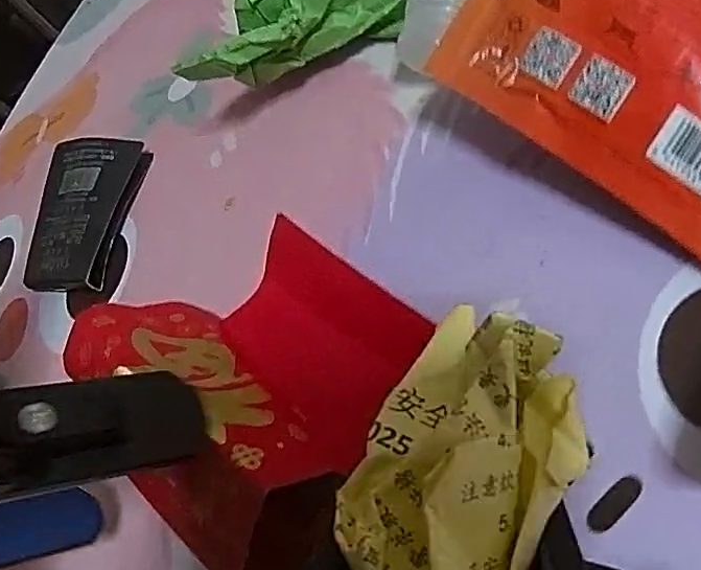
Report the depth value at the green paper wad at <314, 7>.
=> The green paper wad at <314, 7> has a depth from the camera of 21.7cm.
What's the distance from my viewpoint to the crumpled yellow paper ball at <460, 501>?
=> The crumpled yellow paper ball at <460, 501> is at a depth of 9.1cm.
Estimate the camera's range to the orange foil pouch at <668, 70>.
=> The z-distance from the camera to the orange foil pouch at <668, 70> is 14.2cm.
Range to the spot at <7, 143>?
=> The z-distance from the camera to the spot at <7, 143> is 40.8cm.
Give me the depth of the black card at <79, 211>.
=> Relative to the camera, the black card at <79, 211> sits at a depth of 27.3cm.
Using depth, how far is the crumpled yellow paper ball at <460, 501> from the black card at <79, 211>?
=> As the crow flies, the crumpled yellow paper ball at <460, 501> to the black card at <79, 211> is 23.8cm.
